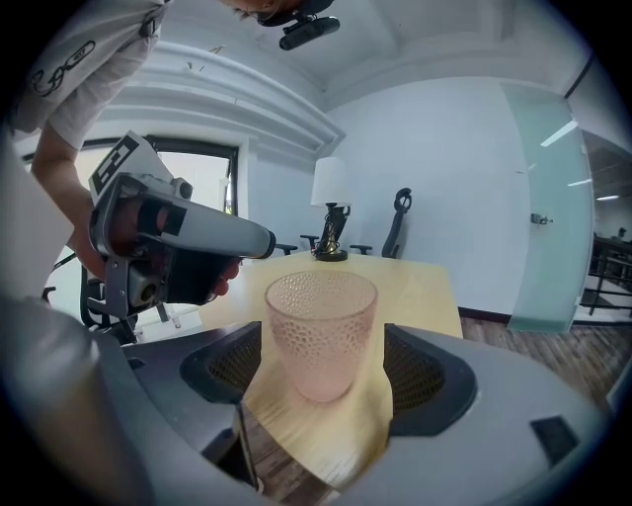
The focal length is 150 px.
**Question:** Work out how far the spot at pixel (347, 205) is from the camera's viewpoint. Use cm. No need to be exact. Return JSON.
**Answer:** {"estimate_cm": 53}

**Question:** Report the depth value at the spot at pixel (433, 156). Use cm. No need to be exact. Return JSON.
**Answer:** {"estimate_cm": 102}

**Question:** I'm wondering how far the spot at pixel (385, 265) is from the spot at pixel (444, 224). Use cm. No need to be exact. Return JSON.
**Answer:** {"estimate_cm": 113}

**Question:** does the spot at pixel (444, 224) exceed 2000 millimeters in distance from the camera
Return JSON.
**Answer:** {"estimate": false}

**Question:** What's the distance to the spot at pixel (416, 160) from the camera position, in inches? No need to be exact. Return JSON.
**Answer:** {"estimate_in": 44}

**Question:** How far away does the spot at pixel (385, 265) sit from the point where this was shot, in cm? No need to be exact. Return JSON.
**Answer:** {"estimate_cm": 47}

